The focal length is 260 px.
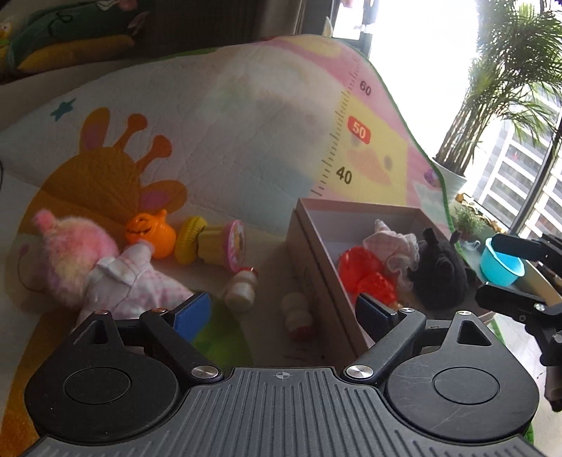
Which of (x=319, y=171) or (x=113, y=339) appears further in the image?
(x=319, y=171)

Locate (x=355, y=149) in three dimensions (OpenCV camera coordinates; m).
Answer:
(0.126, -0.140, 0.418)

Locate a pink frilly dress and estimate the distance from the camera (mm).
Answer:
[393, 246], 265 mm

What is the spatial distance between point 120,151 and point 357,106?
0.395m

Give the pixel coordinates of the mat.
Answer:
(246, 123)

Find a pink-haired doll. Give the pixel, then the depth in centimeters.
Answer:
(70, 253), 15.8 centimeters

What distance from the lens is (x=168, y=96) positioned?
284 mm

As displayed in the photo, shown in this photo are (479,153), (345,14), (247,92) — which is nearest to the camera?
(247,92)

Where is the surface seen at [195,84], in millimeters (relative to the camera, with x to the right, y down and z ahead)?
(-116, -198, 298)

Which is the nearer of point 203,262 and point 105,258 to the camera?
point 105,258

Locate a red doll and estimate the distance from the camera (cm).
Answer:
[365,274], 25.7 cm

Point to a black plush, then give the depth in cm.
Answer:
(439, 278), 24.1 cm

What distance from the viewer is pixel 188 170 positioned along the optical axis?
0.300 metres

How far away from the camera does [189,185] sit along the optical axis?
30.5cm

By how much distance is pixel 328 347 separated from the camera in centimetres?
20.8

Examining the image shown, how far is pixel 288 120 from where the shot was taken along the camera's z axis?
1.156 feet

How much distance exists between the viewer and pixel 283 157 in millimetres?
351

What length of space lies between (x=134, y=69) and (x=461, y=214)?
76.94 inches

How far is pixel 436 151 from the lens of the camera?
1.583 m

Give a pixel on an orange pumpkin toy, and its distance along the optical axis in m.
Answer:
(151, 232), 0.234 m

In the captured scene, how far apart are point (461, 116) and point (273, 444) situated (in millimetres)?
1959

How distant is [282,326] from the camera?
0.783 ft

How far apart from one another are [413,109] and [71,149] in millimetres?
2568
